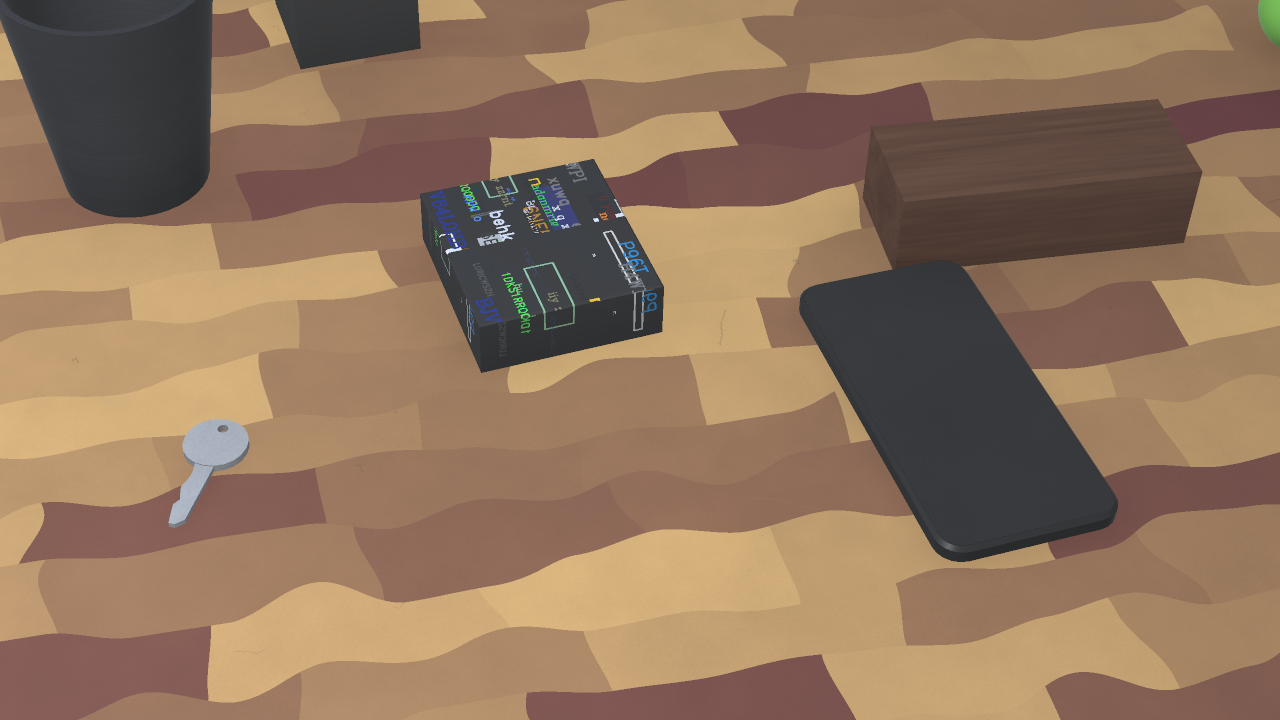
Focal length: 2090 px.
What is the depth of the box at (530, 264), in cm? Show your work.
True size: about 7.8 cm
Edge pixels: (443, 284), (638, 240)
Apparent size = sqrt((638 - 443)^2 + (284 - 240)^2) = 200 px
Depth = focal length * true size / apparent size = 2090 * 7.8 / 200 = 81.5 cm
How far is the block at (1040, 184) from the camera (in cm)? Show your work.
True size: about 13.6 cm
Edge pixels: (864, 201), (1200, 169)
Apparent size = sqrt((1200 - 864)^2 + (201 - 169)^2) = 338 px
Depth = focal length * true size / apparent size = 2090 * 13.6 / 338 = 84.1 cm
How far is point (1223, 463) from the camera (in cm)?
77.5
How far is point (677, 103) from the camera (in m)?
0.93
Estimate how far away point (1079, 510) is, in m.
0.74
